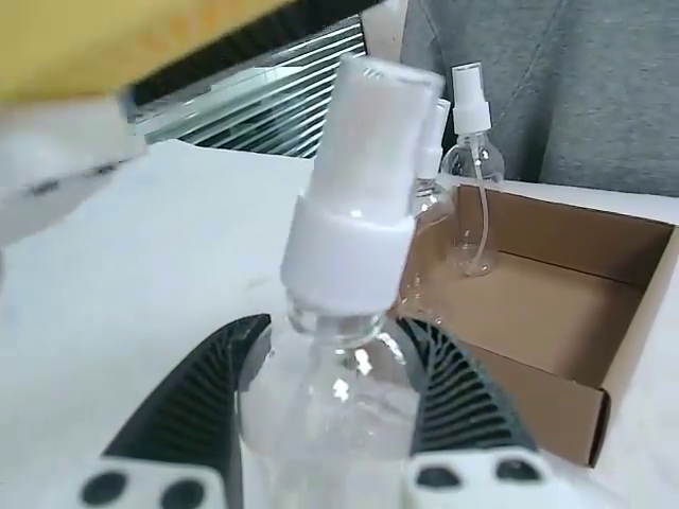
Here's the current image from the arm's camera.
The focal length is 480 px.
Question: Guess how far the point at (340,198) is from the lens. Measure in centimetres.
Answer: 8.9cm.

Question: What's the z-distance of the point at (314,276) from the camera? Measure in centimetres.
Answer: Around 9.4cm.

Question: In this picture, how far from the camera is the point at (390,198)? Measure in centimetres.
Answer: The camera is 8.9cm from the point at (390,198).

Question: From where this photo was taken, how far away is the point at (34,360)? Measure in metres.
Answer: Looks like 0.384m.

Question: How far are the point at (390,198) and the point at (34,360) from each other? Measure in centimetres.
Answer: roughly 40.4cm

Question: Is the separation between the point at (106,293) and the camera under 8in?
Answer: no

